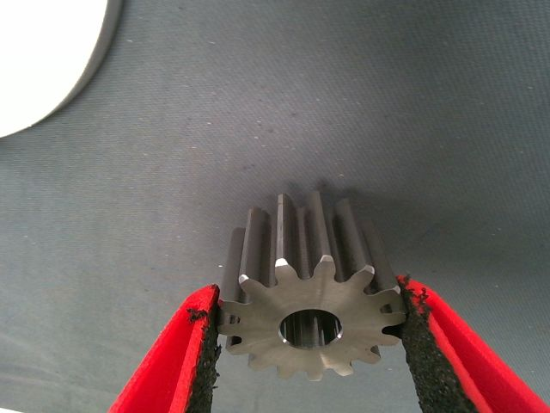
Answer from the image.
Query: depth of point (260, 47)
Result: 8.7cm
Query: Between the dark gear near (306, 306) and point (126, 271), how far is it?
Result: 9.5cm
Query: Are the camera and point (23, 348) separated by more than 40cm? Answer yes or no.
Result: no
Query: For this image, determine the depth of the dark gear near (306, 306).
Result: 8.0cm
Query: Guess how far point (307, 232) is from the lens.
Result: 8.7cm
